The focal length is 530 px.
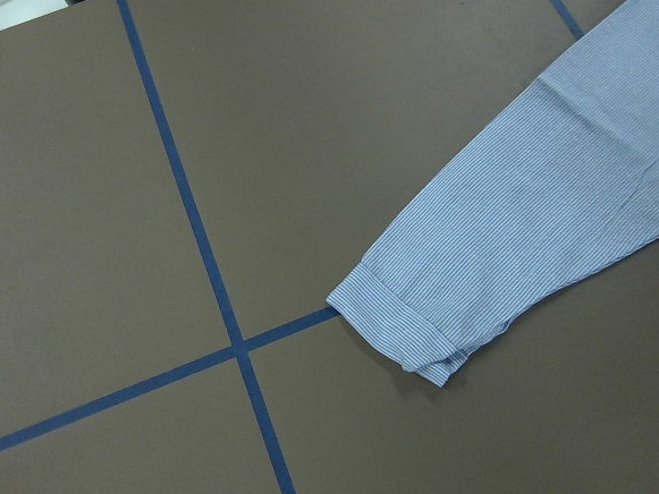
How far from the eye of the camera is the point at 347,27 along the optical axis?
51.9cm

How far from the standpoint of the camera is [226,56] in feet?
1.685

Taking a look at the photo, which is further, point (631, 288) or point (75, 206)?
point (75, 206)

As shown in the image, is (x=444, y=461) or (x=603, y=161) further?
(x=603, y=161)

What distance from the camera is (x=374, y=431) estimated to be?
0.401 m

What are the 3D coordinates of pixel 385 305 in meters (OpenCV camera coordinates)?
(0.045, 0.048, 0.428)

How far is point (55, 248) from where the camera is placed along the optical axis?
45.7cm

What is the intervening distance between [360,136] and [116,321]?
264 millimetres

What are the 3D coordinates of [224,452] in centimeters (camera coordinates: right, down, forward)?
(-8.0, 15.7, 39.9)

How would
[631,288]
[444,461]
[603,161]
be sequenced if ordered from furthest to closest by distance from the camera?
[603,161] > [631,288] > [444,461]

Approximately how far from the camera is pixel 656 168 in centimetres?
45.9

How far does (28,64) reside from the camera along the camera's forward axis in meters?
0.519

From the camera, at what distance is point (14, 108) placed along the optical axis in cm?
50.4

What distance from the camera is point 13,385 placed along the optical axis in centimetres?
42.1

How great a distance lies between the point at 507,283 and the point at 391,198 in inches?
4.73

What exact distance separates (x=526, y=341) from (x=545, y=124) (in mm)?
199

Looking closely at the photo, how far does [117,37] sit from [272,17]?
0.155m

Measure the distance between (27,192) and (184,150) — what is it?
14.5cm

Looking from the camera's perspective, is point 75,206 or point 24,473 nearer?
point 24,473

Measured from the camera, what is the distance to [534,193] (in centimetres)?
45.7

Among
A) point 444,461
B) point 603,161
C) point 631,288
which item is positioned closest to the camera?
point 444,461

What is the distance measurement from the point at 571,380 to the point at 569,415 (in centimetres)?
2.7

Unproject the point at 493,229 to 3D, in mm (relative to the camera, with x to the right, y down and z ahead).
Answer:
(139, -15, 447)
